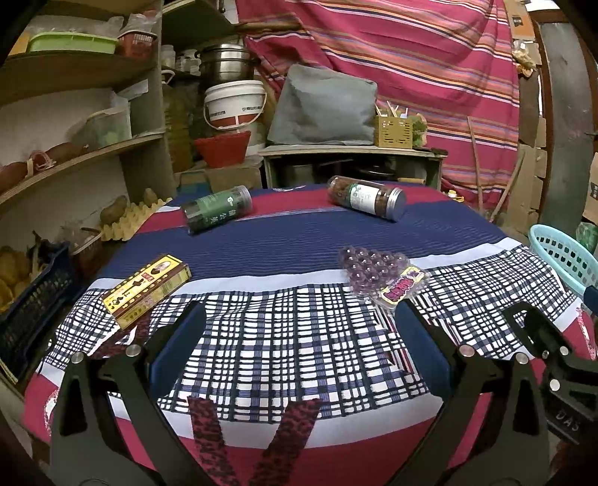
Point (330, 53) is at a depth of 93 centimeters.
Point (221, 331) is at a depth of 20 centimeters.
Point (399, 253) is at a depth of 26 centimeters.
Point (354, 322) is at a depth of 20 centimeters.
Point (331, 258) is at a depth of 29 centimeters.
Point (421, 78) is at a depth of 93 centimeters.
